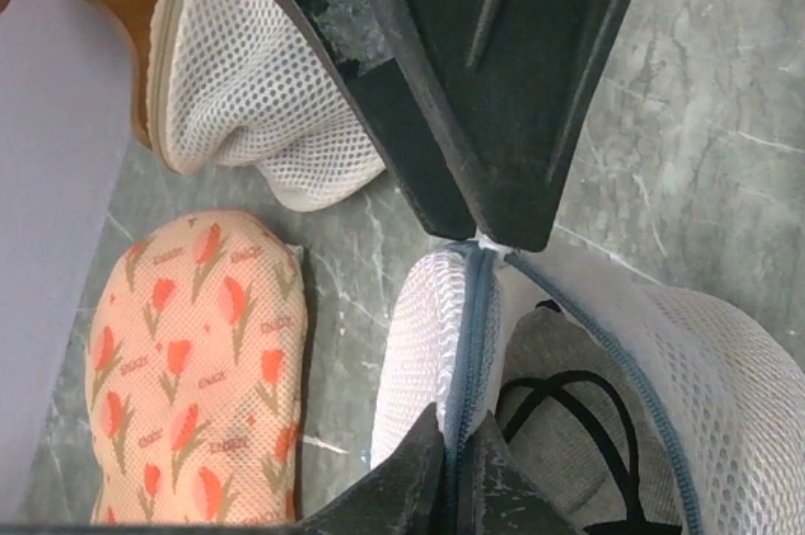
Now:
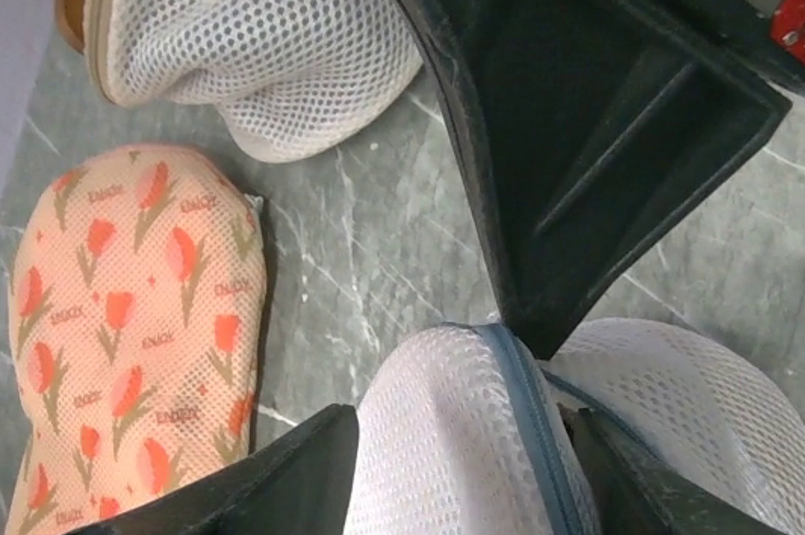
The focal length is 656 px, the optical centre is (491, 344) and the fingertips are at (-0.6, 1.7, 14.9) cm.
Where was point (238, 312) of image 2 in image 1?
[282, 346]
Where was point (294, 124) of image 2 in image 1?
[324, 172]
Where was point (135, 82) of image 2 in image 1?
[189, 146]
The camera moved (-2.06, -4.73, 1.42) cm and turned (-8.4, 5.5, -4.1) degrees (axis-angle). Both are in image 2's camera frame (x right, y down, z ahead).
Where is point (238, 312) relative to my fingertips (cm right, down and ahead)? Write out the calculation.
Match in image 1: (282, 346)
Lens distortion: small
Without the rotation = (282, 346) rotated by (8.4, -5.5, 4.1) degrees = (211, 229)
Disparity in y = 229 - 312 = -83 px
Pixels from centre = 229 - 344 = -115 px
Depth = (focal length * move down - pixels from centre * move ahead) / disparity = (656 * (-4.73) - (-115) * 1.42) / (-83) = (-3102.88 - (-163.3)) / (-83) = -2939.58 / (-83) = 35.4 cm
Right of the camera = (x - centre x) * depth / focal length = (238 - 491) * 35.4 / 656 = -13.7 cm
Down from the camera = (y - centre y) * depth / focal length = (312 - 344) * 35.4 / 656 = -1.7 cm
From the fingertips = (right, down, depth) - fingertips = (-13.7, -1.7, 35.4) - (-0.6, 1.7, 14.9) = (-13.1, -3.4, 20.5) cm
Between the fingers? no
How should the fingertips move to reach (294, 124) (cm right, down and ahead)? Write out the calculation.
Match in image 1: (324, 172)
Lens distortion: small
Without the rotation = (324, 172) rotated by (8.4, -5.5, 4.1) degrees = (262, 42)
Disparity in y = 42 - 124 = -82 px
Pixels from centre = 42 - 344 = -302 px
Depth = (focal length * move down - pixels from centre * move ahead) / disparity = (656 * (-4.73) - (-302) * 1.42) / (-82) = (-3102.88 - (-428.84)) / (-82) = -2674.04 / (-82) = 32.6 cm
Right of the camera = (x - centre x) * depth / focal length = (294 - 491) * 32.6 / 656 = -9.8 cm
Down from the camera = (y - centre y) * depth / focal length = (124 - 344) * 32.6 / 656 = -10.9 cm
From the fingertips = (right, down, depth) - fingertips = (-9.8, -10.9, 32.6) - (-0.6, 1.7, 14.9) = (-9.2, -12.6, 17.7) cm
Between the fingers? no
